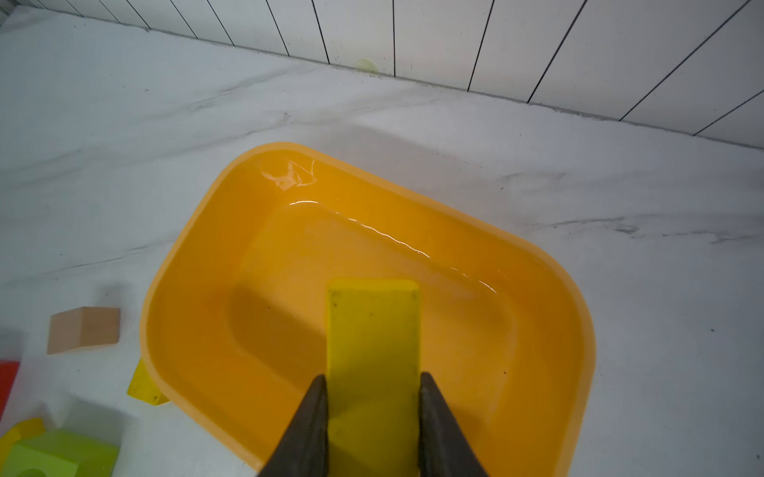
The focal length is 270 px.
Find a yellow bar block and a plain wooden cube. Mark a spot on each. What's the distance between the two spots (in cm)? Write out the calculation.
Yellow bar block: at (372, 307), depth: about 8.4 cm
Plain wooden cube: at (83, 326), depth: about 21.3 cm
Offset across the image: about 23.4 cm
Depth offset = 21.3 - 8.4 = 12.9 cm
Distance = sqrt(offset across the image^2 + depth offset^2) = sqrt(23.4^2 + 12.9^2) = 26.7 cm
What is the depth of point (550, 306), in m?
0.158
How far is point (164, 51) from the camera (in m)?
0.322
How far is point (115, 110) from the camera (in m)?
0.306
